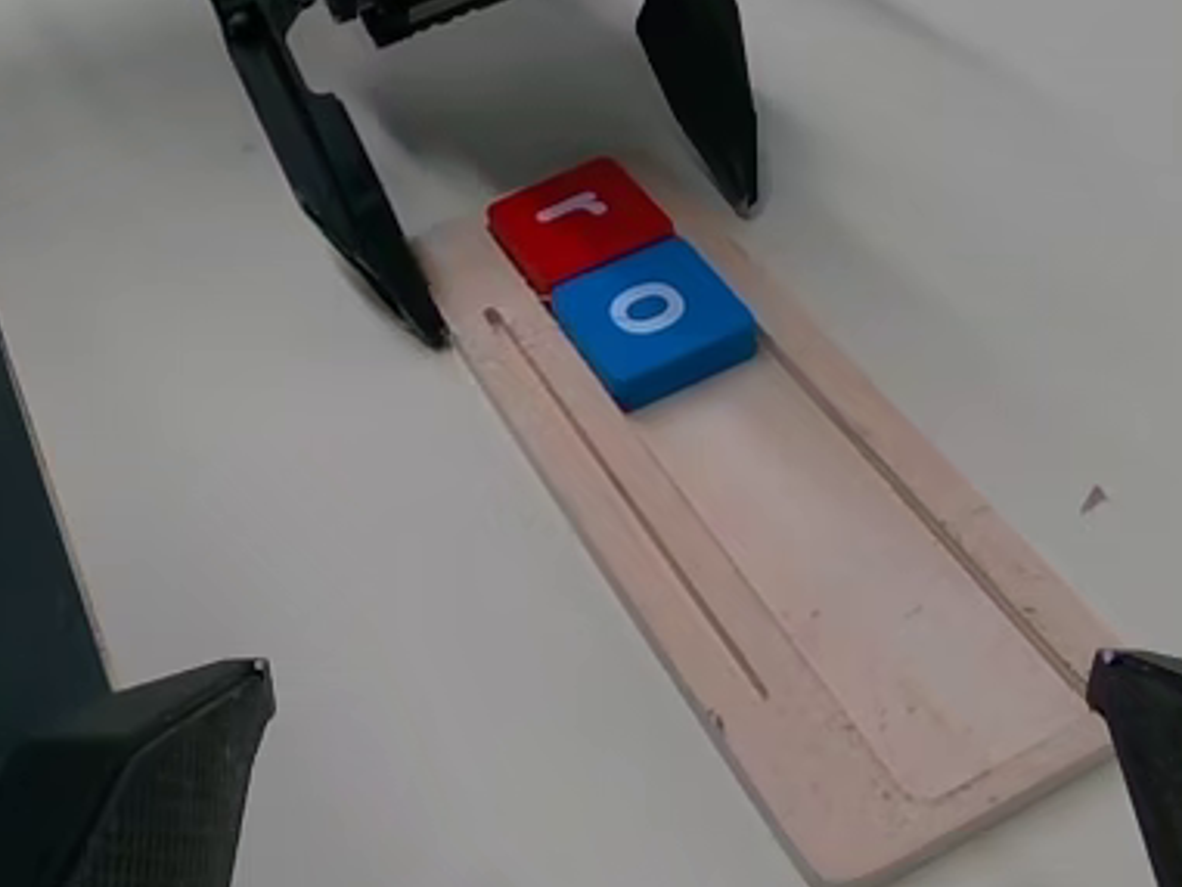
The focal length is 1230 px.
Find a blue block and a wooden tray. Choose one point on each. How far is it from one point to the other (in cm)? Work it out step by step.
Blue block: pixel (656, 320), depth ≈ 23.0 cm
Wooden tray: pixel (870, 643), depth ≈ 19.0 cm
Offset across the image ≈ 6.6 cm
Depth offset = 23.0 − 19.0 = 4.0 cm
Total distance = √(offset across the image² + depth offset²) = √(6.6² + 4.0²) = 7.7 cm
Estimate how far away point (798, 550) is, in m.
0.203
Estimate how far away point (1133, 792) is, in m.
0.100
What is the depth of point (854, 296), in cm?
23.7
